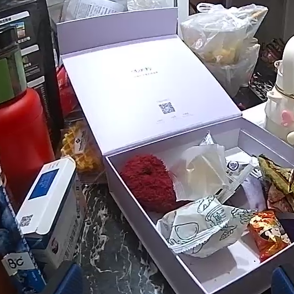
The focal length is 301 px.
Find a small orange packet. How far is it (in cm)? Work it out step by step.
Pixel: (269, 233)
Edge pixels: (253, 240), (281, 225)
Apparent size = √((281 - 253)² + (240 - 225)²) = 32 px
Real size ≈ 3.3 cm
Distance = focal length × real size / apparent size = 301 × 3.3 / 32 = 31.0 cm
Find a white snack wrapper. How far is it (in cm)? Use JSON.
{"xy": [200, 231], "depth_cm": 26.7}
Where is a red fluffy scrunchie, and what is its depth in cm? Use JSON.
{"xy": [149, 179], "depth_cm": 33.8}
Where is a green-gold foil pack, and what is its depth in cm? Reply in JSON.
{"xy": [286, 187], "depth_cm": 29.3}
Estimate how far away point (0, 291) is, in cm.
23.1
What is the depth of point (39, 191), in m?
0.282
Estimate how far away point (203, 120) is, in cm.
41.9
